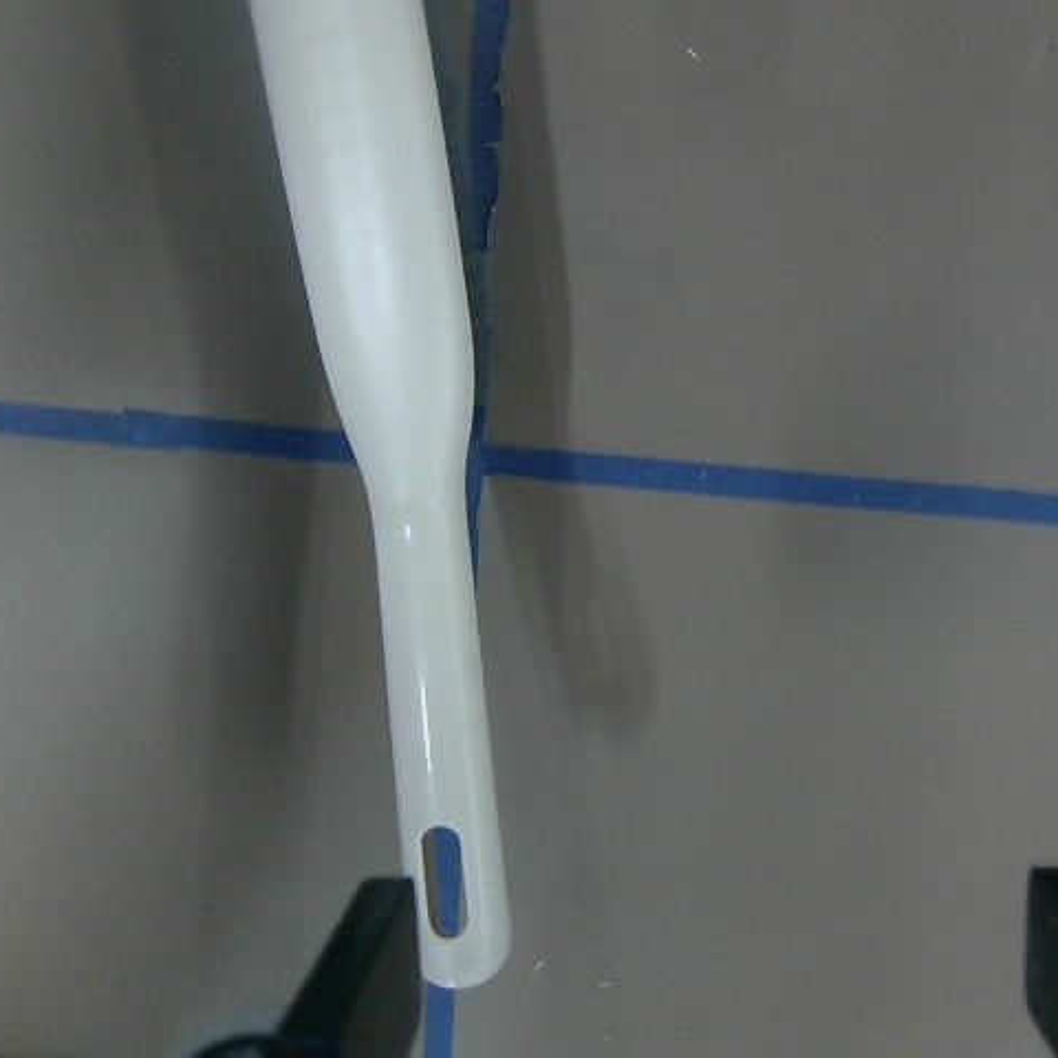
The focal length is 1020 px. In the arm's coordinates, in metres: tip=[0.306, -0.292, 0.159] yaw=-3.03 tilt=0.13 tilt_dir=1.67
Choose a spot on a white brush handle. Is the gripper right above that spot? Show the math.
White brush handle: pixel (347, 67)
Where the gripper would land: (684, 599)
Offset right in the picture ≈ -0.075 m
Offset up in the picture ≈ 0.143 m
Picture right, in the arm's axes = (cos(yaw), sin(yaw)) = (cos(-3.03), sin(-3.03)) = (-0.994, -0.111)
Picture up, in the arm's axes = (-sin(yaw), cos(yaw)) = (0.111, -0.994)
Move = offset right × picture right + offset up × picture up = -0.075 × (-0.994, -0.111) + 0.143 × (0.111, -0.994) = (0.090, -0.134) m
Target = tip + move = (0.306, -0.292) + (0.090, -0.134) = (0.396, -0.426) m
Distance to move = √(0.090² + (-0.134)²) = 0.161 m
Lined up (within 0.02 m)? 0.161 ≥ 0.02, so no
